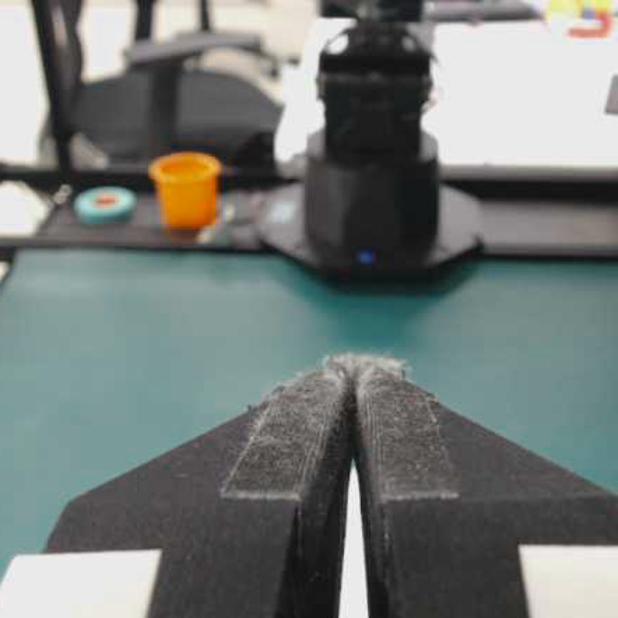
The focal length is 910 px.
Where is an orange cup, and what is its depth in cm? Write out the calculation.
Position in the image: (186, 189)
Edges: (155, 191), (217, 191)
Size in pixels = 217 - 155 = 62 px
Real size ≈ 5.2 cm
Depth = focal length × real size / size in pixels = 910 × 5.2 / 62 = 76.3 cm
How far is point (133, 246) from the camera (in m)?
0.779
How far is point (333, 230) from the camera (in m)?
0.731
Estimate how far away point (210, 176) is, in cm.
77.3
